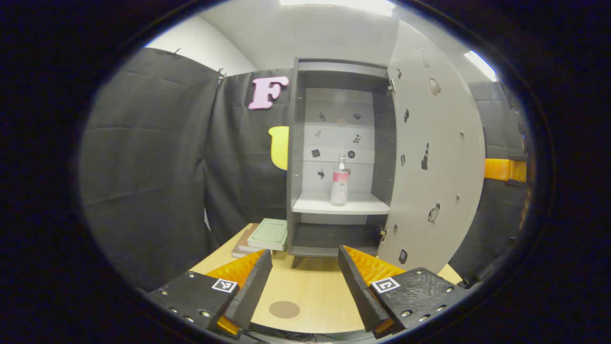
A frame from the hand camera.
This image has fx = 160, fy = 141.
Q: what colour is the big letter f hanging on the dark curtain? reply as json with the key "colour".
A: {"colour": "pink"}
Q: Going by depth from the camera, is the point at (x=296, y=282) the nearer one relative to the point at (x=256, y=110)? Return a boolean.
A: True
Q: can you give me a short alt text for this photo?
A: a two-fingered gripper reaches toward an open grey cabinet on a wooden surface, with dark curtains around it.
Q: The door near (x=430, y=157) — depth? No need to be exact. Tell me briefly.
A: Roughly 10 in.
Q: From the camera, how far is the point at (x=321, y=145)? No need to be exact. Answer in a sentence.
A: It's about 30 in away.
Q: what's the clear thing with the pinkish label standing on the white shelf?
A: a bottle
